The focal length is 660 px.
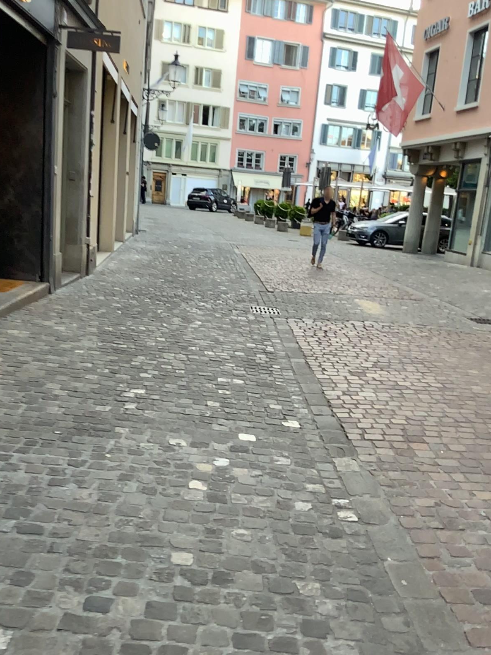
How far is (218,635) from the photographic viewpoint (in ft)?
6.57

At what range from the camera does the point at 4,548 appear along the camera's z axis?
7.57ft

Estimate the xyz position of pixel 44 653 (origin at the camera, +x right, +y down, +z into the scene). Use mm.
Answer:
(-559, 909, 1828)

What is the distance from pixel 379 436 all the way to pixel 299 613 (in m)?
1.85

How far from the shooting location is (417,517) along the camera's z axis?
115 inches

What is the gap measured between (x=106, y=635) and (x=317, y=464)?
169cm

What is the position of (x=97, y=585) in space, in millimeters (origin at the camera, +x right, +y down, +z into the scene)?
(-489, 852, 2170)

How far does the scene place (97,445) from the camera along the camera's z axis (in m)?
3.33

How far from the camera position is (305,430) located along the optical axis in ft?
12.8

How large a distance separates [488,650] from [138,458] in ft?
5.82

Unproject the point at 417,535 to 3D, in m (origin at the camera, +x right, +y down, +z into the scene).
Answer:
(0.72, 0.87, 2.77)

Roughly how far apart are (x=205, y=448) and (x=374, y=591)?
1.33 meters

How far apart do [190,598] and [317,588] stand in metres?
0.46

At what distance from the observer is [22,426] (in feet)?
11.3

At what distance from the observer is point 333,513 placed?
2.89 m

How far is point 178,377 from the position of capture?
4.67 metres

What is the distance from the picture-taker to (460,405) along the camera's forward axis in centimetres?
449
